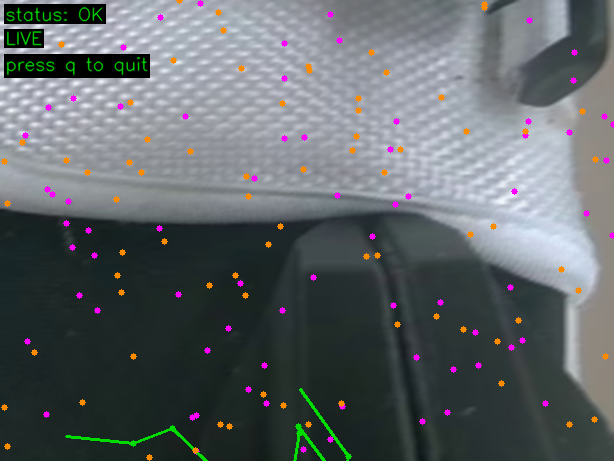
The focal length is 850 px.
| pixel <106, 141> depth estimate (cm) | 10 |
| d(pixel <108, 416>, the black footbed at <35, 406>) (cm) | 1 |
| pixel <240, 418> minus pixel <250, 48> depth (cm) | -3 |
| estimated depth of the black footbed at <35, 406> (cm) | 10 |
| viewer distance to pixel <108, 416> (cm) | 9 |
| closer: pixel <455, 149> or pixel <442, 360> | pixel <442, 360> |
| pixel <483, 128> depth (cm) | 10 |
